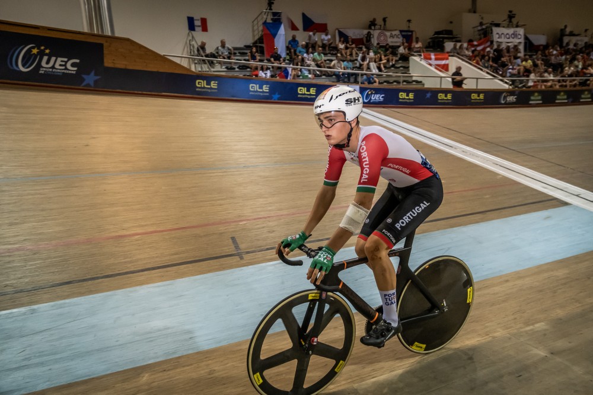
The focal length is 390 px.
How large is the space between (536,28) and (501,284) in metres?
24.4

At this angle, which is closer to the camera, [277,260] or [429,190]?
[429,190]

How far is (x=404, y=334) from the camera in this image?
204cm

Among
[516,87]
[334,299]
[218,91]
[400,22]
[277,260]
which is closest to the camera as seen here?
[334,299]

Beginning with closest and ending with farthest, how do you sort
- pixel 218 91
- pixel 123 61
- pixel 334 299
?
pixel 334 299 → pixel 123 61 → pixel 218 91

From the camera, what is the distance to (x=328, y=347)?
5.96 ft

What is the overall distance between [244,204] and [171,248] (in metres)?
1.12

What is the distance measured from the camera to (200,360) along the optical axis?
2057 mm

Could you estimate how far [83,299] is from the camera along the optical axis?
249cm

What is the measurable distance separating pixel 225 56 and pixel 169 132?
788 centimetres

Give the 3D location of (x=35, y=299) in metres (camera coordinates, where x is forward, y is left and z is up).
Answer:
(2.47, 1.63, -0.64)

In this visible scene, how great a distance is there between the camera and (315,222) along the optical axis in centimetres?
190

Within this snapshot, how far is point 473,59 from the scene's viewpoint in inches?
690

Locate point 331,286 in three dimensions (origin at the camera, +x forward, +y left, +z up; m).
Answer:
(1.70, -0.15, -0.38)

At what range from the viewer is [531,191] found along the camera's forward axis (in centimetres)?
503

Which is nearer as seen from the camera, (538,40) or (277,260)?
(277,260)

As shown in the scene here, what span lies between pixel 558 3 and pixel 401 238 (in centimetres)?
2751

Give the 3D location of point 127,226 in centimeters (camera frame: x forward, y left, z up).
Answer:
(346, 149, -26)

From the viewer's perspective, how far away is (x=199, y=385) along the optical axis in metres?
1.88

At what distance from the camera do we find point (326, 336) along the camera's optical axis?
224 centimetres

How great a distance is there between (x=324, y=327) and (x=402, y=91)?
36.6 ft

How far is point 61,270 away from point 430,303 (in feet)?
8.10

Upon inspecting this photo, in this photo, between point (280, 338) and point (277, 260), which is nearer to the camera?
point (280, 338)
